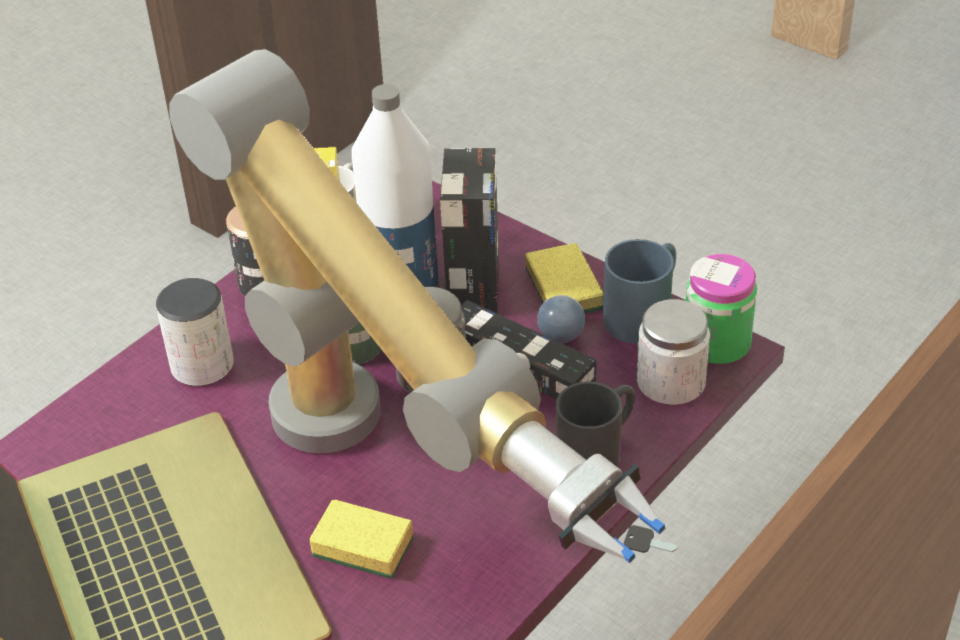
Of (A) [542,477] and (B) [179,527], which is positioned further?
(B) [179,527]

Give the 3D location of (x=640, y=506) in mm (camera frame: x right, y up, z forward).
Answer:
(150, -174, 1455)

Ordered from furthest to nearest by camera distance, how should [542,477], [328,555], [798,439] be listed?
[798,439]
[328,555]
[542,477]

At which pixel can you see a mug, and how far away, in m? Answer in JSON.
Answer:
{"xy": [633, 295], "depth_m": 1.793}

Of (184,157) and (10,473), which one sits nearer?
(10,473)

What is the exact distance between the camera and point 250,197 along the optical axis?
5.114ft

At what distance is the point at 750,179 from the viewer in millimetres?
3620

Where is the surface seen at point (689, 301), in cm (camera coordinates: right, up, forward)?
(23.9, 2.1, 177.6)

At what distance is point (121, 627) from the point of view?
1546 mm

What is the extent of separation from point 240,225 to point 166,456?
30.5 cm

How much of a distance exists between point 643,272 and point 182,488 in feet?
1.97

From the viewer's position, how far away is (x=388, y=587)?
1.59 meters

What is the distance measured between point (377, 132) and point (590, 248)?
1780mm

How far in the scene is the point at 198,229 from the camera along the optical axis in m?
3.55

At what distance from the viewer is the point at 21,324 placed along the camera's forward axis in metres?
3.33

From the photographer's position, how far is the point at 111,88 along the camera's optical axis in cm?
399.2

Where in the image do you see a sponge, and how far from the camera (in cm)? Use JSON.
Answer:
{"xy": [362, 539], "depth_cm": 159.9}

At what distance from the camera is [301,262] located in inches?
62.88

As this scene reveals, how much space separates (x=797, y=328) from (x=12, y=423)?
1.61 m
